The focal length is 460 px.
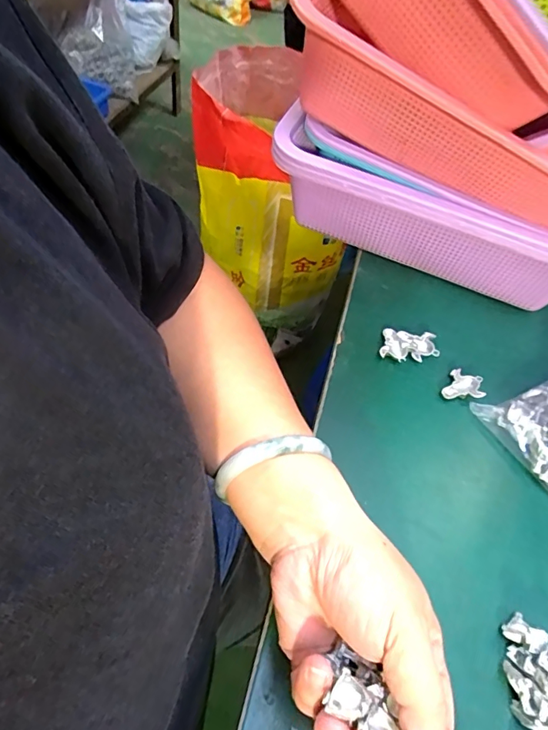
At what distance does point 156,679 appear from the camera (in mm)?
183

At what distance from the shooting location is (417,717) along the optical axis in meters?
0.18

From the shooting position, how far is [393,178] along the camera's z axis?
36.5 centimetres

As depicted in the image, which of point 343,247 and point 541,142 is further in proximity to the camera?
point 343,247

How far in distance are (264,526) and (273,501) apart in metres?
0.01

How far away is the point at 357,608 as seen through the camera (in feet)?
0.65

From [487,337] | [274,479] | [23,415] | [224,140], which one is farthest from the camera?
[224,140]

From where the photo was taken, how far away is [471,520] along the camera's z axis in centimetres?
31.0

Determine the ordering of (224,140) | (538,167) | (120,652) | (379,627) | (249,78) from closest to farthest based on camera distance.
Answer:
1. (120,652)
2. (379,627)
3. (538,167)
4. (224,140)
5. (249,78)

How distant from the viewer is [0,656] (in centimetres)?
12.7

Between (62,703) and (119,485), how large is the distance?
6.6 centimetres

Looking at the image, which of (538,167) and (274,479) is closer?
(274,479)

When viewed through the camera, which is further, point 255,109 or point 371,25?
point 255,109

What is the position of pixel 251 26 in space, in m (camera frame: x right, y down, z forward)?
(-0.116, -1.729, 2.375)

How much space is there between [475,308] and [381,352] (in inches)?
4.55

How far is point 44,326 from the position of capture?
0.487ft

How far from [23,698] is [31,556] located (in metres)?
0.04

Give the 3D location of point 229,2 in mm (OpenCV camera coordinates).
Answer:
(-211, -1722, 2205)

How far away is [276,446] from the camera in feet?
0.80

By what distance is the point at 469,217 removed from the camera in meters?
0.35

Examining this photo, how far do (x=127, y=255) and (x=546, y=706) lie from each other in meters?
0.31

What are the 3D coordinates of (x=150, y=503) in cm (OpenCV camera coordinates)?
(-4.4, 5.0, 16.6)

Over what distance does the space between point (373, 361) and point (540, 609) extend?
19.4 cm
